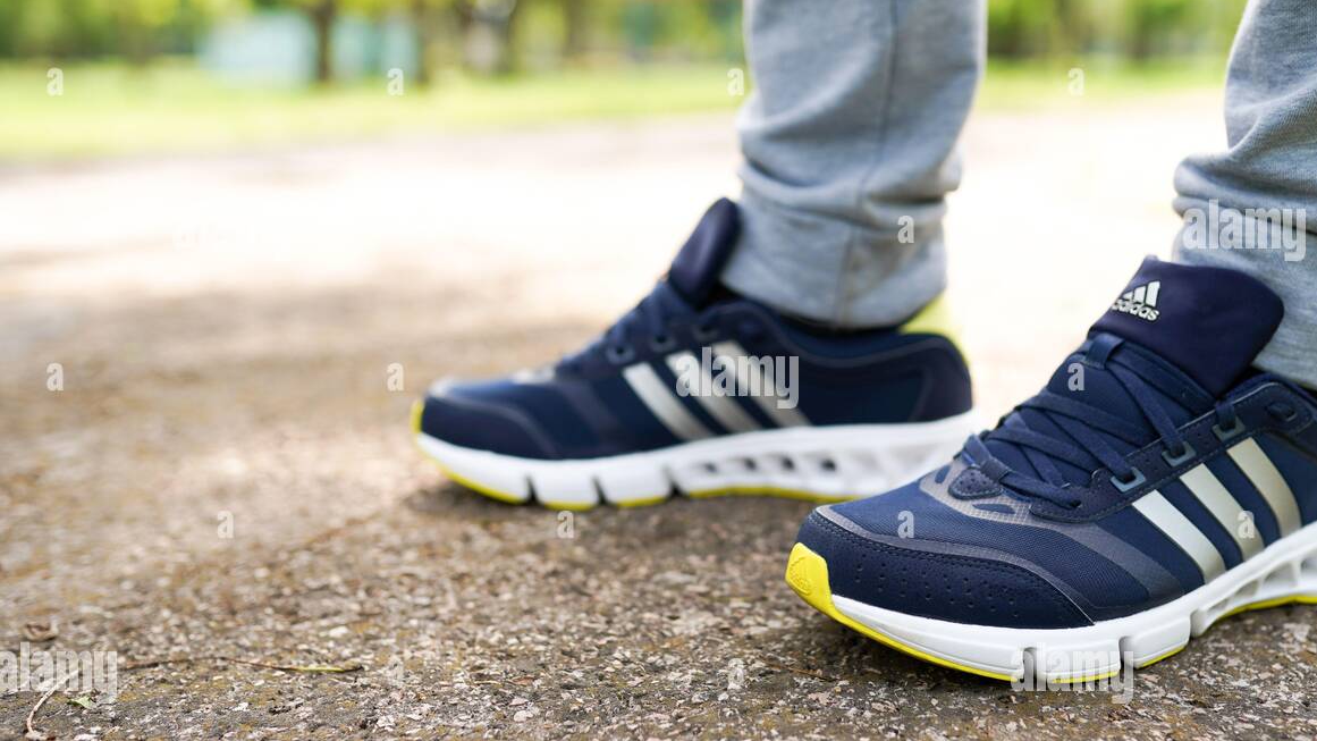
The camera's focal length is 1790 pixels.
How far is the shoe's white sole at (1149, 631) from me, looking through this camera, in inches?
~29.2 inches
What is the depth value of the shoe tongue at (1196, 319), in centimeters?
~75.6 centimeters
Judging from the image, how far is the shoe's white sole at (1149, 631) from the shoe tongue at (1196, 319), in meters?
~0.133 meters
